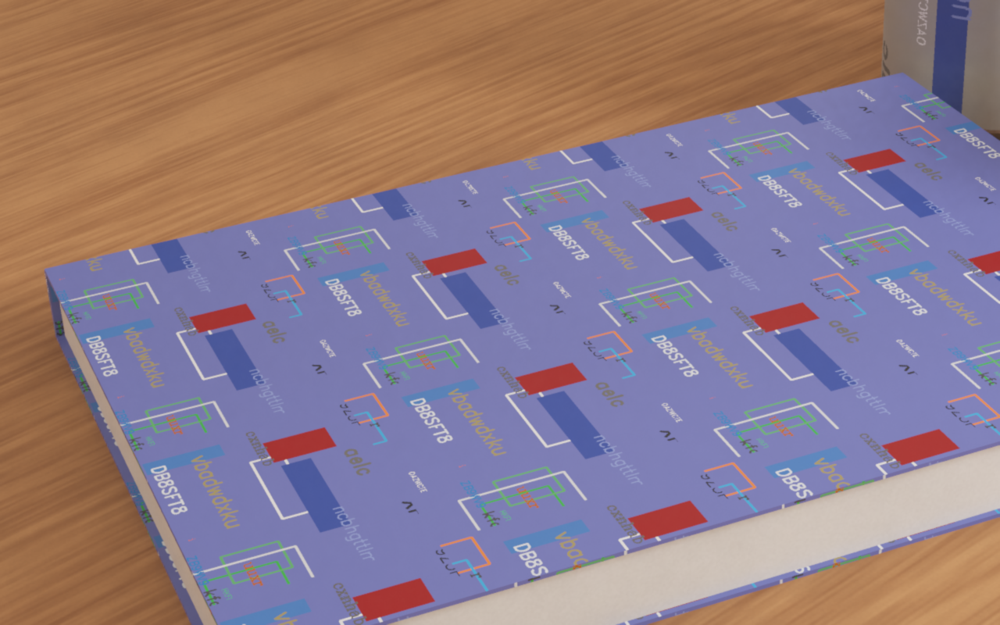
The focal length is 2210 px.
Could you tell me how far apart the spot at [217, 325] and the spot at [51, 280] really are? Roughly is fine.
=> About 2 in, straight-line.
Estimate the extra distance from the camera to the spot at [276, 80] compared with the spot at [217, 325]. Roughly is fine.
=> The spot at [276, 80] is farther by 6 in.
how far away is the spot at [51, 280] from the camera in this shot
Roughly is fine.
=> Its depth is about 21 in.
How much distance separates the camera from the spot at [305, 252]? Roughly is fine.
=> Somewhere near 21 in.
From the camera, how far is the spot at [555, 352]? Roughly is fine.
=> Approximately 19 in.
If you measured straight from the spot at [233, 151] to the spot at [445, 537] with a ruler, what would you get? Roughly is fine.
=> They're about 9 in apart.
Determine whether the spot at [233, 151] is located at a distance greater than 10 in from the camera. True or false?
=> true
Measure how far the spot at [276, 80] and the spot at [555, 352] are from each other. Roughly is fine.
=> Best guess: 8 in.
